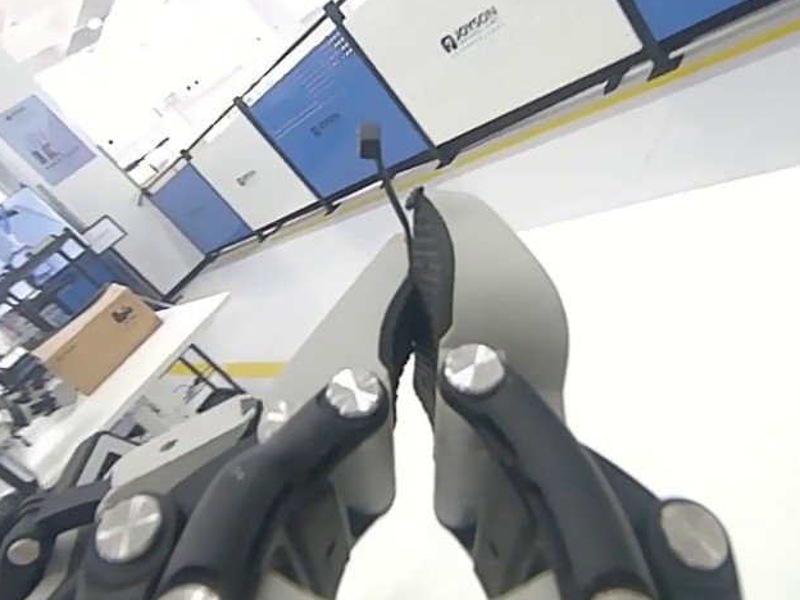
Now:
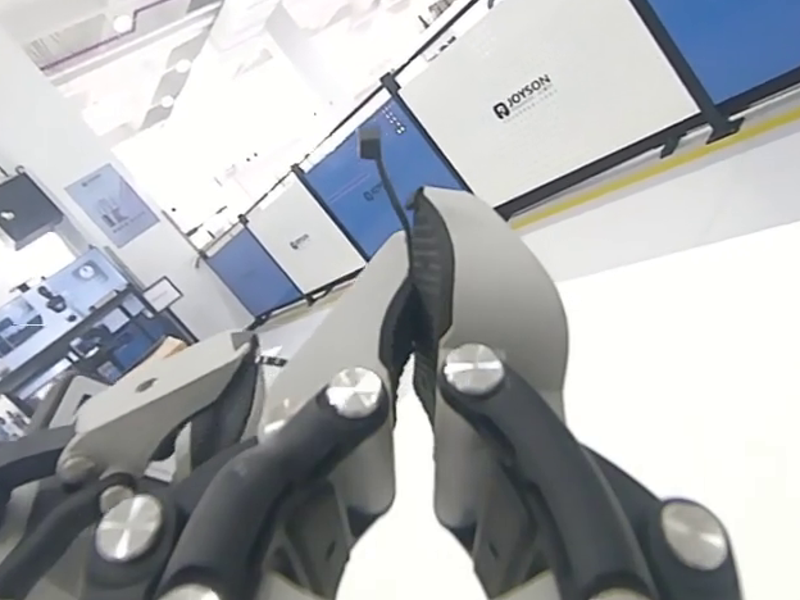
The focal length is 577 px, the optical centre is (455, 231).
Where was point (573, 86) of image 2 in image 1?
[520, 19]
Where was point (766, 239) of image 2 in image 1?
[656, 209]
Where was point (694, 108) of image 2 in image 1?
[636, 44]
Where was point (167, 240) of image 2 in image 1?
[105, 176]
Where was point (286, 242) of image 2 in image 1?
[233, 179]
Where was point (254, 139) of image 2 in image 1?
[193, 65]
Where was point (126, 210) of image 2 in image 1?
[57, 146]
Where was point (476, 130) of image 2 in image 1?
[423, 63]
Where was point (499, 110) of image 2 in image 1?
[446, 44]
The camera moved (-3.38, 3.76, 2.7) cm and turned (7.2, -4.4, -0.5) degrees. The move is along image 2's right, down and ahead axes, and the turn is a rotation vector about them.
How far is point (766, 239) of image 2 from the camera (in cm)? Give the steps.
Match in image 1: (656, 209)
Lens distortion: small
Corrected for the turn = (656, 209) rotated by (-7.2, 4.4, 0.5) degrees = (708, 284)
Shift in x = 708 - 766 = -58 px
Pixels from centre = 708 - 455 = 253 px
Depth = (focal length * move right - pixels from centre * move ahead) / shift = (577 * (-3.38) - 253 * 2.7) / (-58) = (-1950.26 - 683.1) / (-58) = -2633.36 / (-58) = 45.4 cm
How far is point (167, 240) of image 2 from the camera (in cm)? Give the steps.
Match in image 1: (105, 176)
Lens distortion: small
Corrected for the turn = (105, 176) rotated by (-7.2, 4.4, 0.5) degrees = (165, 247)
Shift in y = 247 - 240 = 7 px, too small to triangulate
Estimated depth: about 415.3 cm
